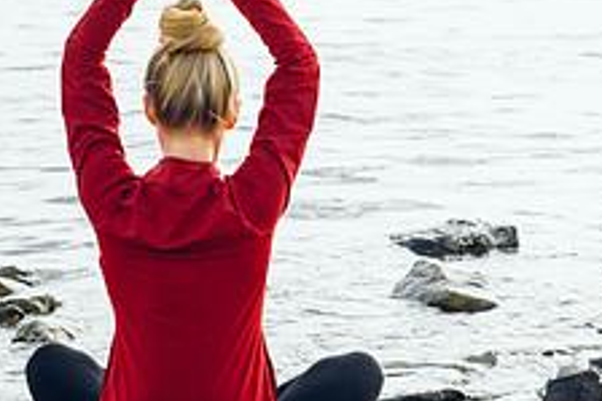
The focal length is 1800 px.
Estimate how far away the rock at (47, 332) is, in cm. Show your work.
Endpoints: (12, 336), (75, 335)
Actual size ≈ 36.0 cm
Size in the image = sqrt((75 - 12)^2 + (336 - 335)^2) = 63 px
Distance = focal length * actual size / size in the image = 1800 * 36.0 / 63 = 1028.6 cm
